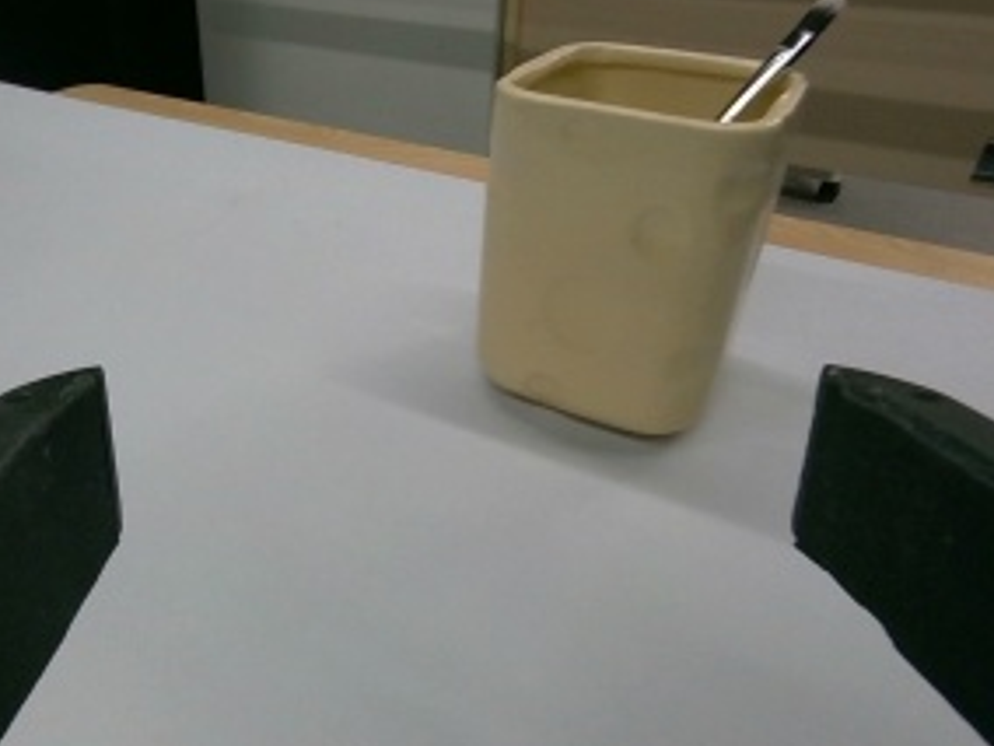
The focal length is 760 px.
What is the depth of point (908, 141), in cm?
120.3
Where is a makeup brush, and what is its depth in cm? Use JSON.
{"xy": [827, 8], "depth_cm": 22.9}
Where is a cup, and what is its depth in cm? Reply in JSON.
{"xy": [631, 194], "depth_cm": 20.9}
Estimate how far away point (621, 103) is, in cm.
27.4
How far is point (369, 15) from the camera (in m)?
1.56
